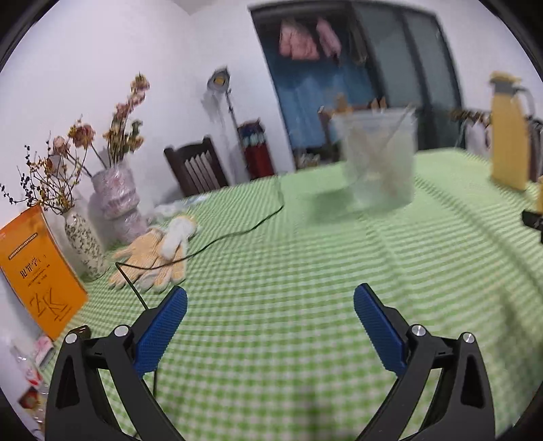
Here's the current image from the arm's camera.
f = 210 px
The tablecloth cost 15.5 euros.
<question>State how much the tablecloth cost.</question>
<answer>15.5 euros.</answer>
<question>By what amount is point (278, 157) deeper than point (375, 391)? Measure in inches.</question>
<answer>Approximately 71.2 inches.</answer>
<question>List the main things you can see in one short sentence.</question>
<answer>There is a table with a green checked tablecloth, vases of dried flowers, gloves, a black cable, an orange panel, a clear plastic bin and a yellowish pitcher.</answer>
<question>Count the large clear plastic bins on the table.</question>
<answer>One bin.</answer>
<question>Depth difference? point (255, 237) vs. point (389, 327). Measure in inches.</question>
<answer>Depth difference is 12.0 inches.</answer>
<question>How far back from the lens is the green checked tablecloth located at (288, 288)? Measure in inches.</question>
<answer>Its depth is about 9.6 inches.</answer>
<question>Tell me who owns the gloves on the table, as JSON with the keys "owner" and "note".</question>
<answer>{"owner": null, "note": "The photo can't show who owns the gloves."}</answer>
